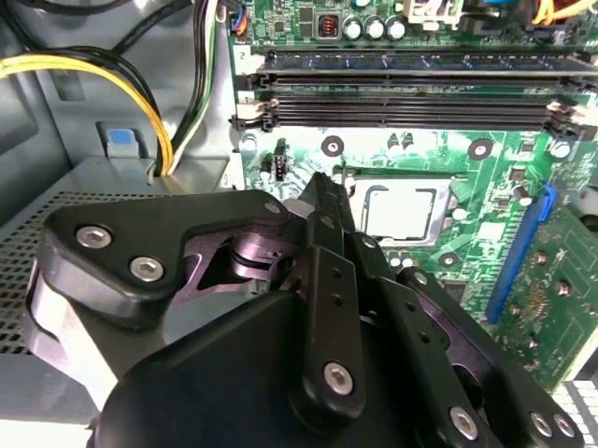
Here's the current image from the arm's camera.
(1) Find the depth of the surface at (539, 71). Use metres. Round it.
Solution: 0.14m.
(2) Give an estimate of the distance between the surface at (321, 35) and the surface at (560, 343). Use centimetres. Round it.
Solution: 18cm.
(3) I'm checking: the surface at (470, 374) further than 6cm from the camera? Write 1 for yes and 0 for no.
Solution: 1
